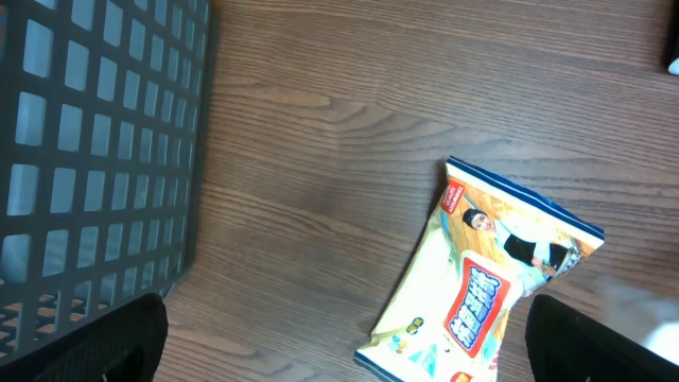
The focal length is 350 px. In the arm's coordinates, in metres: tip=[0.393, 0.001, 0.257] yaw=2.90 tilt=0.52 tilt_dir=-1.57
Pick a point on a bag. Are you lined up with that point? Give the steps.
Bag: at (503, 243)
Going straight down, the gripper lands at: (373, 235)
Gap right in the picture ≈ 0.108 m
Gap up in the picture ≈ 0.001 m
Picture right, in the arm's axes = (cos(yaw), sin(yaw)) = (cos(2.90), sin(2.90)) = (-0.971, 0.239)
Picture up, in the arm's axes = (-sin(yaw), cos(yaw)) = (-0.239, -0.971)
Move = gap right · picture right + gap up · picture up = 0.108 · (-0.971, 0.239) + 0.001 · (-0.239, -0.971) = (-0.105, 0.025) m
New position = tip + move = (0.393, 0.001) + (-0.105, 0.025) = (0.288, 0.026) m
Length of the move = √((-0.105)² + 0.025²) = 0.108 m
Lined up (within 0.02 m)? 0.108 ≥ 0.02, so no
